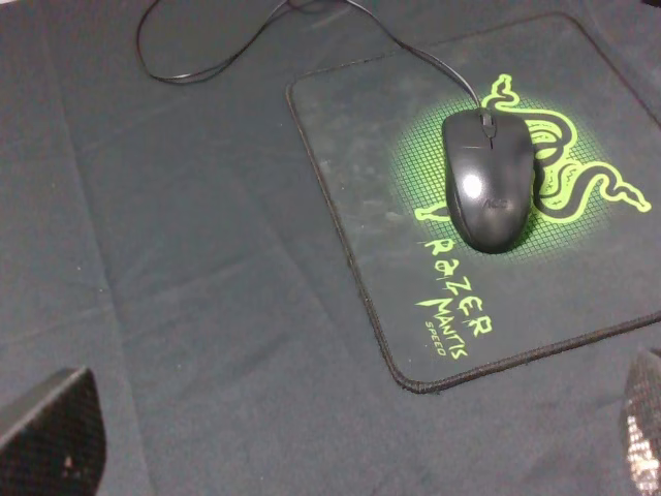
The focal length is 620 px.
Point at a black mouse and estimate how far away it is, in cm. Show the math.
Pixel: (490, 154)
Edges: (446, 183), (533, 178)
Size in pixels = sqrt((533 - 446)^2 + (183 - 178)^2) = 87 px
Actual size ≈ 5.4 cm
Depth = focal length * actual size / size in pixels = 620 * 5.4 / 87 = 38.5 cm
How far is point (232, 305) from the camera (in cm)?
39.5
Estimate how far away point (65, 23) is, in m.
0.552
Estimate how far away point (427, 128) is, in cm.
46.1
